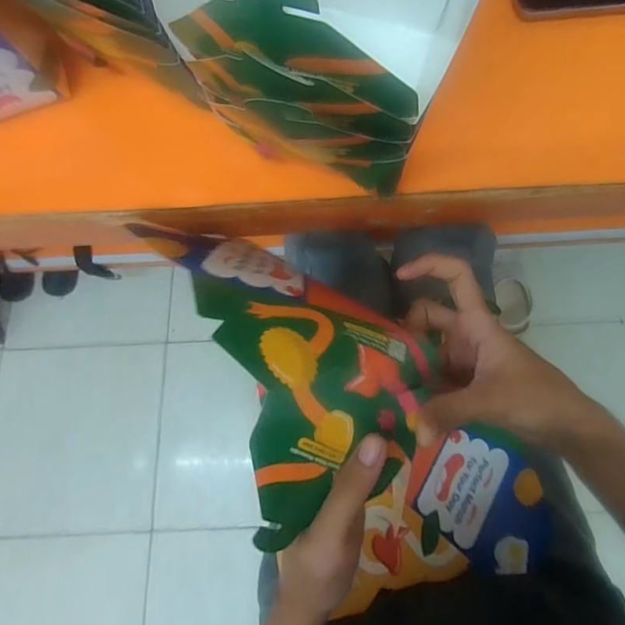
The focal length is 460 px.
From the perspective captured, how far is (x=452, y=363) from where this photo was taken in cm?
31.1

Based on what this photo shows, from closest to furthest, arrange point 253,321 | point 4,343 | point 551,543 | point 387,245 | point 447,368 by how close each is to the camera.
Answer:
point 253,321 → point 447,368 → point 551,543 → point 387,245 → point 4,343

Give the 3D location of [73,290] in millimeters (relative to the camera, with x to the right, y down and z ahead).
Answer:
(-566, -69, 1207)

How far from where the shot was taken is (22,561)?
1.154 meters

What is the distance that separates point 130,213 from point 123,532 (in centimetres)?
102.6

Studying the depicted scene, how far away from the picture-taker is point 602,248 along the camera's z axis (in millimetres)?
978

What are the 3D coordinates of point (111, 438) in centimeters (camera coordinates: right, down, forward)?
(-43.9, 26.7, 117.7)

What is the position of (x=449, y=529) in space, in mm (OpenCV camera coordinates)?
(128, 190, 439)

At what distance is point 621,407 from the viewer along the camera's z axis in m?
1.028

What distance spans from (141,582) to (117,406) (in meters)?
0.361

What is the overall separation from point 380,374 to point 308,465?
0.058 metres

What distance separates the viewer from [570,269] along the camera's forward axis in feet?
3.366

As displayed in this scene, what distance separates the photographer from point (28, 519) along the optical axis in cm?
116.4

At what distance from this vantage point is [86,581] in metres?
1.144

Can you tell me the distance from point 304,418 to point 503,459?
0.295m

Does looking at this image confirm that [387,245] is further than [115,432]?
No

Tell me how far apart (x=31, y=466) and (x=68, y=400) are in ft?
0.487

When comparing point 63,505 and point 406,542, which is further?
point 63,505

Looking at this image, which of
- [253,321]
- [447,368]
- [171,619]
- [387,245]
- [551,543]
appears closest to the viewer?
[253,321]

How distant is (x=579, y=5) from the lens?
10.18 inches

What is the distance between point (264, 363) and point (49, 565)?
1.160m

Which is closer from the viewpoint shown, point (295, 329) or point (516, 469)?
point (295, 329)

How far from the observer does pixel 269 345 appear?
237 mm
